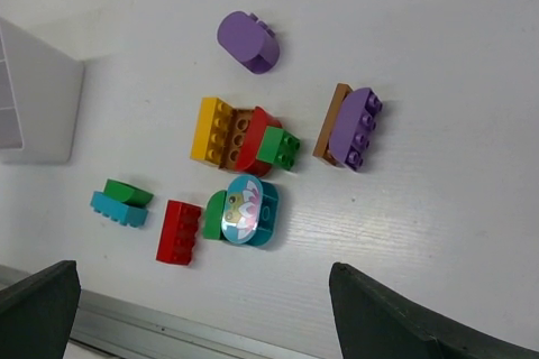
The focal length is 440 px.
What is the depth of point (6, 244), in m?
0.669
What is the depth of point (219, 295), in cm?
43.5
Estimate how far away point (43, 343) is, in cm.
12.0
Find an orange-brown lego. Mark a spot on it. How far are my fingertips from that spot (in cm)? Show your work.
Where the fingertips would meet: at (202, 272), depth ≈ 14.9 cm
Orange-brown lego: at (343, 90), depth ≈ 35.5 cm
Forward = object depth - fingertip depth = 35.5 - 14.9 = 20.6 cm
Right of the fingertips ≈ 10.5 cm
Down from the fingertips ≈ -12.1 cm
Total distance = sqrt(forward^2 + right^2 + down^2) = sqrt(20.6^2 + 10.5^2 + (-12.1)^2) = 26.1 cm
